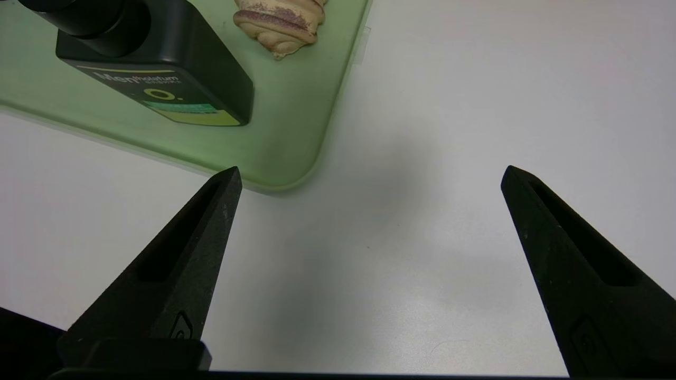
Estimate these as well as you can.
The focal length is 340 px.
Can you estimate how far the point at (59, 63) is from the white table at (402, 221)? 11.7 inches.
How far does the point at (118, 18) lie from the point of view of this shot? 5.4 inches.
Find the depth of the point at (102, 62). 6.2 inches.
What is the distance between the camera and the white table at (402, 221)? 9.4 inches.
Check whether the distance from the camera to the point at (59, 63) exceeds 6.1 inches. Yes.
